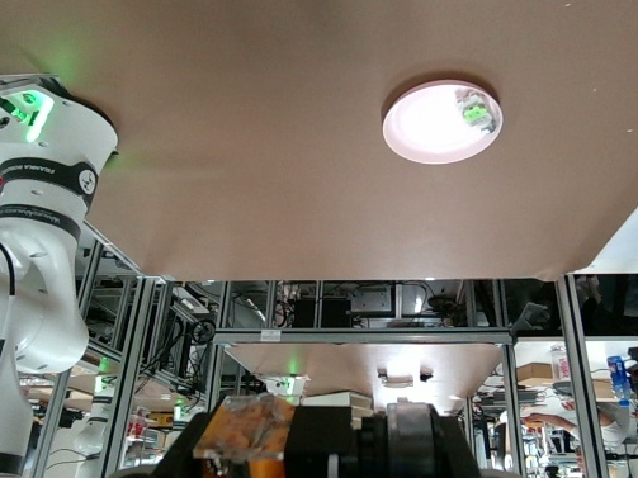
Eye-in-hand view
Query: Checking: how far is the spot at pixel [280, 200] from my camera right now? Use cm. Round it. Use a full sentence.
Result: The spot at pixel [280, 200] appears at a camera distance of 102 cm.
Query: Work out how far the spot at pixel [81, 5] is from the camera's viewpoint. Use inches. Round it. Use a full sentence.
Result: From where the picture was taken, the spot at pixel [81, 5] is about 25 in away.
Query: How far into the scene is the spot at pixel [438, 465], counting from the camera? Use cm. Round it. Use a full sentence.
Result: In camera coordinates, the spot at pixel [438, 465] has a depth of 12 cm.
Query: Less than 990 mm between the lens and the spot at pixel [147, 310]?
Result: no
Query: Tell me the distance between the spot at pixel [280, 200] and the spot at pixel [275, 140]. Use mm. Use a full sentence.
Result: The actual distance between the spot at pixel [280, 200] and the spot at pixel [275, 140] is close to 198 mm.
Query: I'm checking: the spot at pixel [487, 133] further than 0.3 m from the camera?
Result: yes
